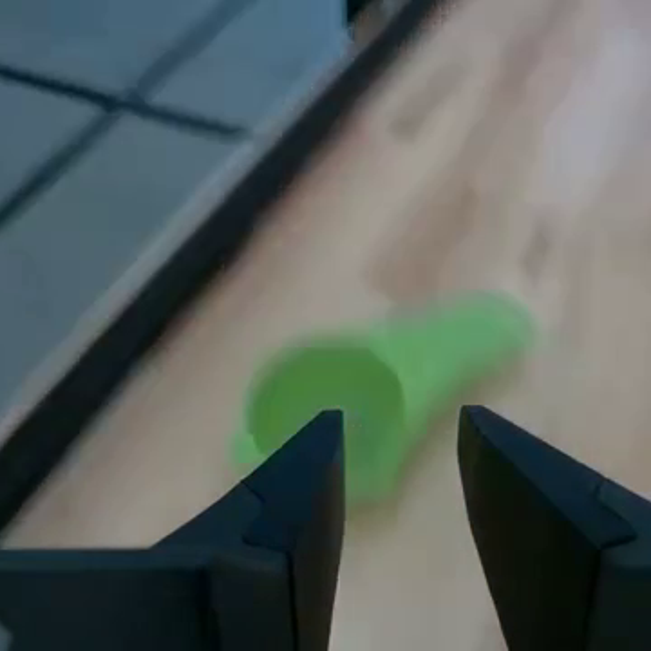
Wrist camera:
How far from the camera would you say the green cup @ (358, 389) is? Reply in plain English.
The scene depth at the green cup @ (358, 389) is 263 mm.
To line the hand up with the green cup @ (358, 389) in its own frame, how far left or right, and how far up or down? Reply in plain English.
In the tool frame, pointing the fingers straight at the green cup @ (358, 389) calls for a shift of 5 mm left and 59 mm down.
